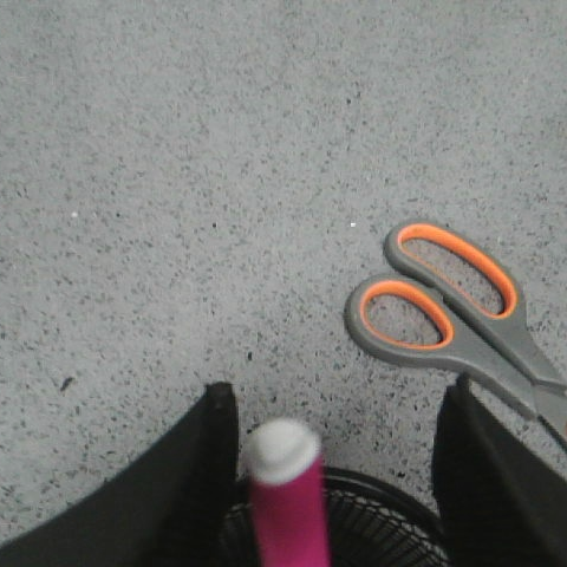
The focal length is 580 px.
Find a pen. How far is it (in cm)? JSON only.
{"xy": [285, 497], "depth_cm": 12.0}
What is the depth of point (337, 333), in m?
0.265
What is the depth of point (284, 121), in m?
0.337
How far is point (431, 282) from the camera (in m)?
0.278
